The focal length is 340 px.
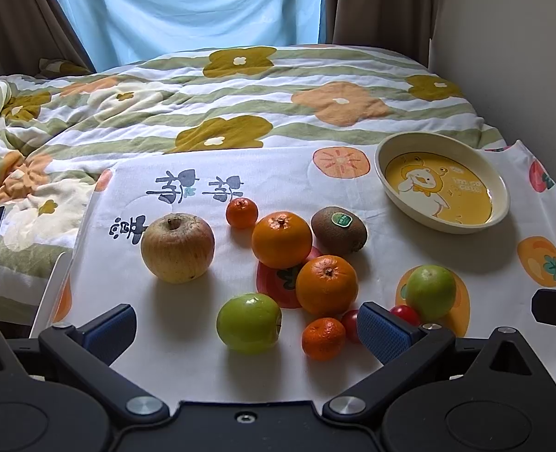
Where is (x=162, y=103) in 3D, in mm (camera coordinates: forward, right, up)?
(1031, -373, 405)

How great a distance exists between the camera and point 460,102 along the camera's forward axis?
3.154ft

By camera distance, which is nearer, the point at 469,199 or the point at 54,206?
the point at 469,199

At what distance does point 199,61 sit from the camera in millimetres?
1227

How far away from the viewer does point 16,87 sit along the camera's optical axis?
1.06 m

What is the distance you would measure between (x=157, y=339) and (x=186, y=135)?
2.322 ft

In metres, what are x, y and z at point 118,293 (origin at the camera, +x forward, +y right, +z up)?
(0.334, -0.169, -0.073)

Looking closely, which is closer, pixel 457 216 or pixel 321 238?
pixel 321 238

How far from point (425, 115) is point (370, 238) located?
0.74 metres

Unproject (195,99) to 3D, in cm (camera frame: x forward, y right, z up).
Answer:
(104.3, -26.1, 41.2)

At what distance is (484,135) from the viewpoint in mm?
855

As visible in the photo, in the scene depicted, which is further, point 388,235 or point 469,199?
point 469,199

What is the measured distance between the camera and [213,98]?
3.391 feet

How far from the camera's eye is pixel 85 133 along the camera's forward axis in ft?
3.06

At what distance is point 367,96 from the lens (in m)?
1.02

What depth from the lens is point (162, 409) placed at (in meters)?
0.06

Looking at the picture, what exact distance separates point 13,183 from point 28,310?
407 millimetres

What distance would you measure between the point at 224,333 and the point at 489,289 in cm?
29.5

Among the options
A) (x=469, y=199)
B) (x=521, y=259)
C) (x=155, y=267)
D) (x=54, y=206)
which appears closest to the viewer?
(x=155, y=267)

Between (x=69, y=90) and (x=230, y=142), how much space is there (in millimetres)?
787

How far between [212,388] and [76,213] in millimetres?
593

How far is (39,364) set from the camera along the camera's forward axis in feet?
0.25

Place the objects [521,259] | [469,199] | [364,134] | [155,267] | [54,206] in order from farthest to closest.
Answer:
1. [364,134]
2. [54,206]
3. [469,199]
4. [521,259]
5. [155,267]
